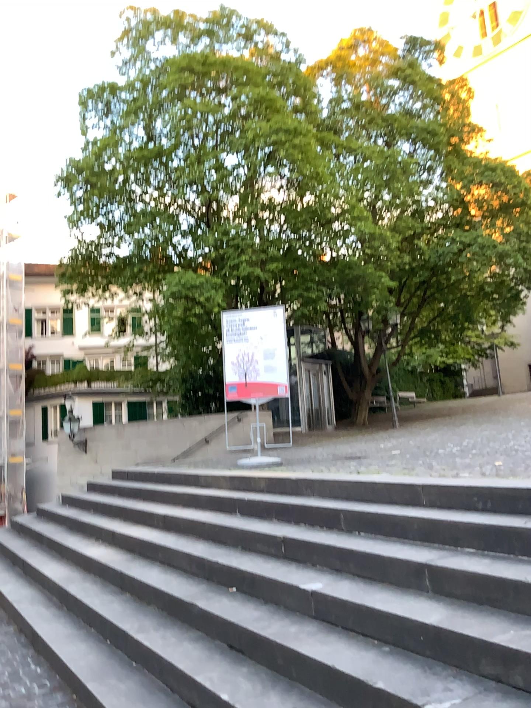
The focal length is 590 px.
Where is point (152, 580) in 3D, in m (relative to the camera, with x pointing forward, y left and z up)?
(4.15, 0.79, -1.65)

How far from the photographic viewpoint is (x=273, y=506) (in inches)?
184

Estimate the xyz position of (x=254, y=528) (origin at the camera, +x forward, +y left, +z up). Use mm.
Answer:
(4359, 73, -1349)

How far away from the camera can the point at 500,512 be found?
3.25 metres

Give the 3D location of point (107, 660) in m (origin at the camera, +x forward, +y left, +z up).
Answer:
(3.50, 0.93, -1.87)

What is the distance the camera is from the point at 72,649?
373cm

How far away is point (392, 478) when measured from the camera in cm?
415

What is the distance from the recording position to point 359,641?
265 centimetres

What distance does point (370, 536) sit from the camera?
3.48m

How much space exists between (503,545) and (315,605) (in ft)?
3.27

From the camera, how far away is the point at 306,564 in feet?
11.9

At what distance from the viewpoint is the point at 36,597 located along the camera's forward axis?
4805 mm

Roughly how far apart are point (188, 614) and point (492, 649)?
1.99 m

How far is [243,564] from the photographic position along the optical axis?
379 cm
